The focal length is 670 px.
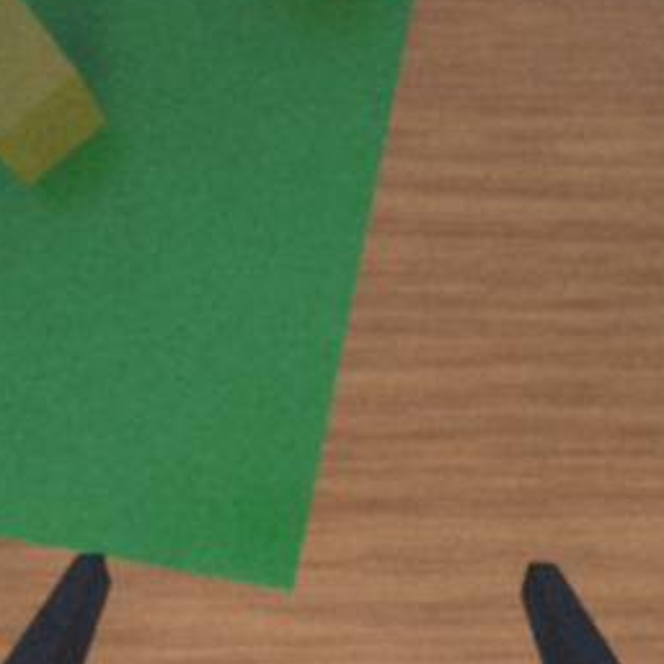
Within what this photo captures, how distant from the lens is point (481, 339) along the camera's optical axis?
12.98 inches

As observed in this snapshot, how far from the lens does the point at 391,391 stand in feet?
1.060

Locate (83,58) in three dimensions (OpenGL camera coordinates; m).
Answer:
(-0.112, 0.115, -0.326)

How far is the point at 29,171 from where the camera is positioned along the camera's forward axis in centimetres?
30.8

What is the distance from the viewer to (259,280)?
1.053 feet

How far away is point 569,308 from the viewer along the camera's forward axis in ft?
1.099

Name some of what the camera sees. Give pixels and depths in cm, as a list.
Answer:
- block [9,78]: 27.6 cm

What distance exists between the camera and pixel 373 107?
13.18 inches

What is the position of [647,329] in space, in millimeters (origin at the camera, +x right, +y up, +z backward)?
(150, -4, -337)

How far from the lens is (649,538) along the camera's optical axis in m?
0.326

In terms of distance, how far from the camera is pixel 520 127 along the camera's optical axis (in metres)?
0.342
